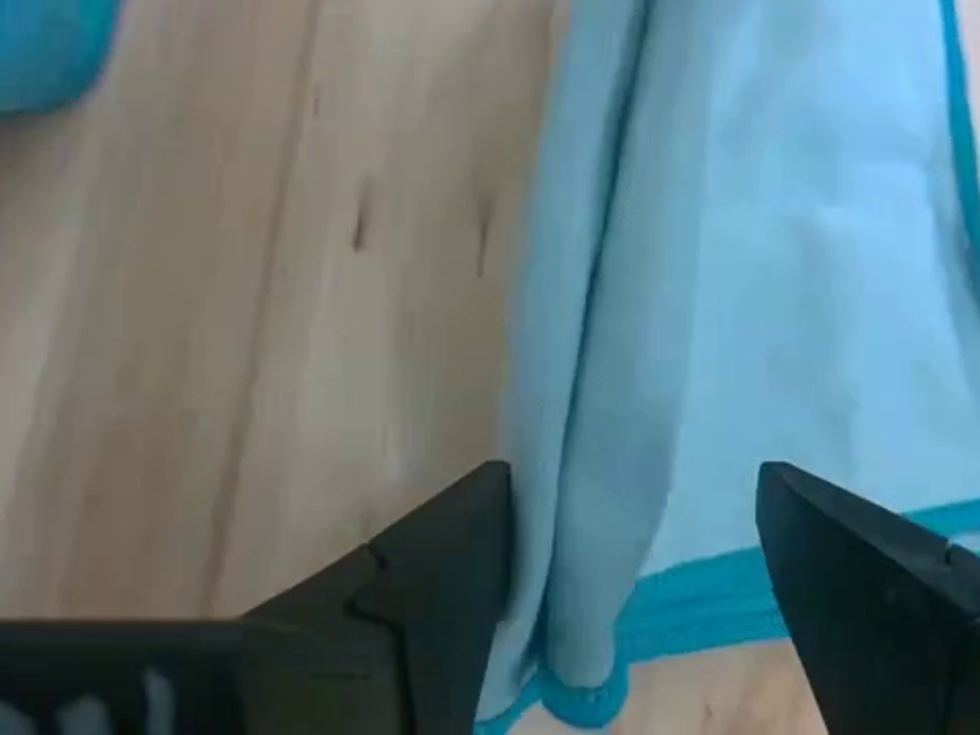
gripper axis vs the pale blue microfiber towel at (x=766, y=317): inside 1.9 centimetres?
no

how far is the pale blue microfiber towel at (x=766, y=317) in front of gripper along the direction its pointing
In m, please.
about 0.067 metres

